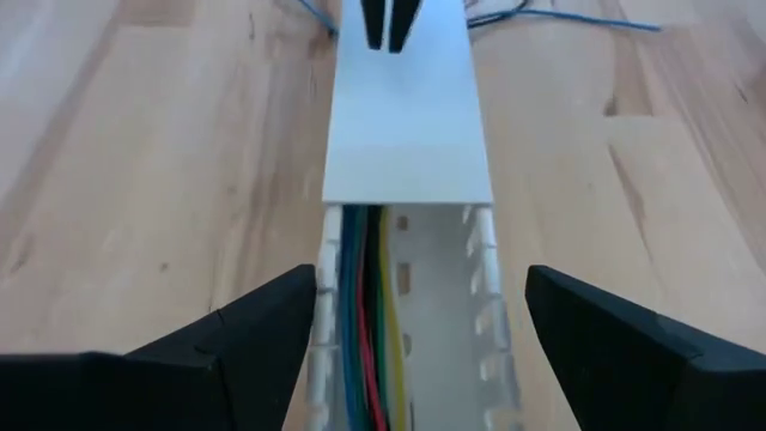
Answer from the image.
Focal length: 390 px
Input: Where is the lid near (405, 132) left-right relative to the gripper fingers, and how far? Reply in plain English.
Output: Best guess: 4 mm to the left.
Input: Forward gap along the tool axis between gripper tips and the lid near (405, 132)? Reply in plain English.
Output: About 31 mm along the axis.
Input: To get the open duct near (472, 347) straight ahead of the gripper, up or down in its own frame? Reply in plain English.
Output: Move down.
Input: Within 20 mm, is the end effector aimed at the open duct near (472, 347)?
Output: no
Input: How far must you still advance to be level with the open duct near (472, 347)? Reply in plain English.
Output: Still 21 mm.
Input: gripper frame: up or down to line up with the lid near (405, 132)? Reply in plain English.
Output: The gripper should go up.
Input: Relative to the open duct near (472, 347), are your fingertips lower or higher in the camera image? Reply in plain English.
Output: In the camera image, the fingertips appear higher than the open duct near (472, 347).
